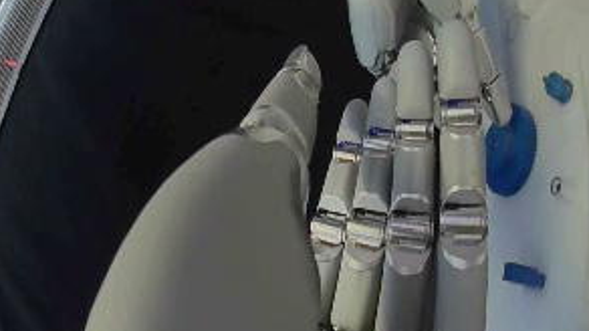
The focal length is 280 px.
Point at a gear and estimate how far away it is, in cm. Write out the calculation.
Position in the image: (509, 146)
Edges: (511, 120), (511, 194)
Size in the image = 194 − 120 = 74 px
Actual size ≈ 4.8 cm
Distance from the camera = focal length × actual size / size in the image = 280 × 4.8 / 74 = 18.2 cm
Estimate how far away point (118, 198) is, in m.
0.667
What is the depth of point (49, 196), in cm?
72.9
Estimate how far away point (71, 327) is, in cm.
62.0
